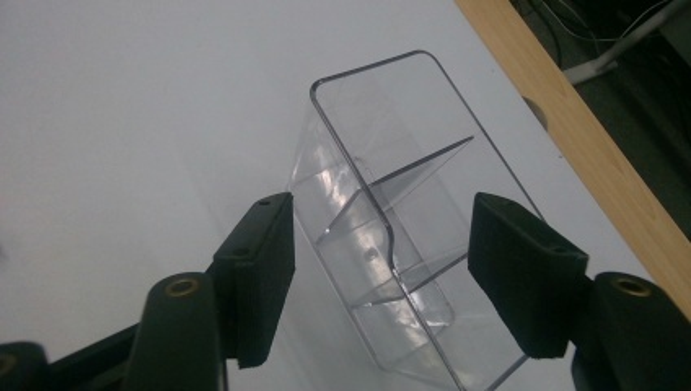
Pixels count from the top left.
[request] Estimate the distance from the camera to the box @ column 383, row 163. A rough figure will do.
[reply] 25 centimetres
[request] Tell me the distance from the viewpoint to the spot at column 297, row 214. A rough figure will do.
[reply] 22 centimetres
[request] What distance is the spot at column 118, row 170 from the camera at? A rough figure will do.
[reply] 20 centimetres
